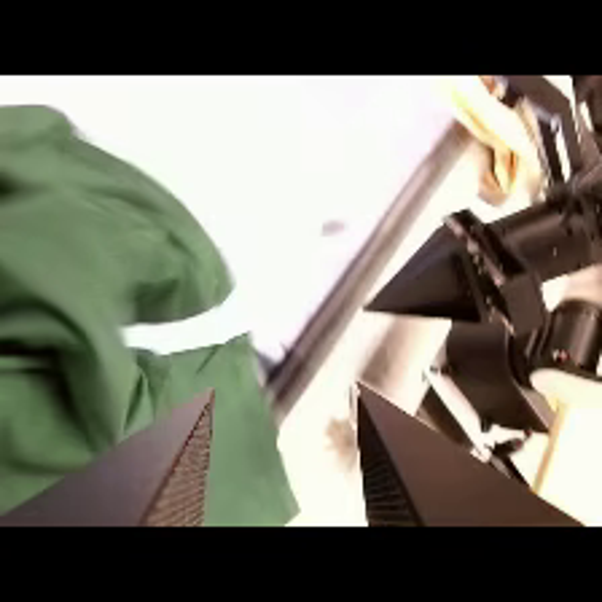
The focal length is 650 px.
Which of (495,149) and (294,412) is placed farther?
(495,149)

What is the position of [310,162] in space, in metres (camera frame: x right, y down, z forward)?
(0.028, -0.141, 0.611)

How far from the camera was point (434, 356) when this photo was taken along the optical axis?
27.18 inches

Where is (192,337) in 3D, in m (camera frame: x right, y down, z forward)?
(-0.069, 0.020, 0.505)

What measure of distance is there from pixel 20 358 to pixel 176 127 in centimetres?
21.9

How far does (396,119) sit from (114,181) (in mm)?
365

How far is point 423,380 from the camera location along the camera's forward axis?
2.223 feet

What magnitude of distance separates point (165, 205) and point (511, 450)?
19.22 inches

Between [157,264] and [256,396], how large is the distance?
147 millimetres

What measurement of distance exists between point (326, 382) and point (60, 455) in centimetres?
25.8

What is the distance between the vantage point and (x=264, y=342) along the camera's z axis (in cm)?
56.4

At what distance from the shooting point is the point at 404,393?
0.660 meters

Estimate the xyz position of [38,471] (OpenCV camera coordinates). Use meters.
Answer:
(-0.157, 0.105, 0.420)

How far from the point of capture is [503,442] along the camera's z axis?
2.399ft

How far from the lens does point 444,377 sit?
0.699m

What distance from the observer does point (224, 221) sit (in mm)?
541

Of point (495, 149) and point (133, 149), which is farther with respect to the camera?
point (495, 149)

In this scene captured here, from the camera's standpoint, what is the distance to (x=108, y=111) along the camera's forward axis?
47.2 cm

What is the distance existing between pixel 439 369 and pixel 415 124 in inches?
10.81

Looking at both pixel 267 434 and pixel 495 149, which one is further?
pixel 495 149

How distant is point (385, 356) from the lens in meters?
0.655
